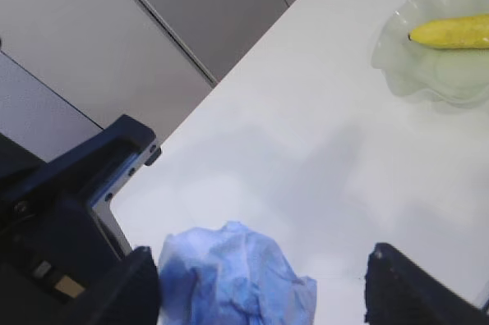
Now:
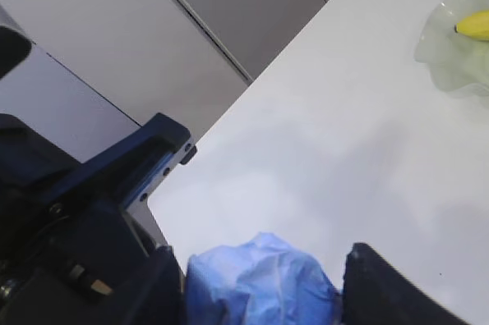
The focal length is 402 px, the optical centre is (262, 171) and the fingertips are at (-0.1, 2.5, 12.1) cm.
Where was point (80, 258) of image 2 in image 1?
[46, 256]
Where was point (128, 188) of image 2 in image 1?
[93, 187]
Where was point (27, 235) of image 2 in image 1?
out of view
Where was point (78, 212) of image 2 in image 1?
[43, 210]
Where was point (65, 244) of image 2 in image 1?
[30, 241]
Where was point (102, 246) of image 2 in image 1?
[71, 244]
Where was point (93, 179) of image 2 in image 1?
[58, 178]
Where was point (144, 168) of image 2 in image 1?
[109, 169]
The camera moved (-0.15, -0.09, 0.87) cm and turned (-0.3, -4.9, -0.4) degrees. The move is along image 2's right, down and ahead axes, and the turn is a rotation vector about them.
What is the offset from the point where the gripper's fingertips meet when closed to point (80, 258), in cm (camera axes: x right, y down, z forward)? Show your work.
In image 1: (46, 256)
Lens distortion: small
With the camera's turn undone = (46, 256) rotated by (0.3, 4.9, 0.4) degrees = (88, 249)
Disparity in y = 249 − 258 = -9 px, too small to triangulate
Depth ≈ 16.6 cm
Right of the camera = (x − centre x) × depth / focal length = (80 − 262) × 16.6 / 402 = -7.5 cm
Down from the camera = (y − centre y) × depth / focal length = (258 − 171) × 16.6 / 402 = 3.6 cm
Offset = (right, down, depth) − fingertips = (-7.5, 3.6, 16.6) − (-0.1, 2.5, 12.1) = (-7.4, 1.1, 4.5) cm
Between the fingers? no
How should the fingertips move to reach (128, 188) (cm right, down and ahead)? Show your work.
In image 1: (93, 187)
Lens distortion: small
With the camera's turn undone = (93, 187) rotated by (0.3, 4.9, 0.4) degrees = (132, 183)
Disparity in y = 183 − 188 = -5 px, too small to triangulate
Depth ≈ 19.4 cm
Right of the camera = (x − centre x) × depth / focal length = (128 − 262) × 19.4 / 402 = -6.5 cm
Down from the camera = (y − centre y) × depth / focal length = (188 − 171) × 19.4 / 402 = 0.8 cm
Offset = (right, down, depth) − fingertips = (-6.5, 0.8, 19.4) − (-0.1, 2.5, 12.1) = (-6.4, -1.7, 7.3) cm
Between the fingers? no
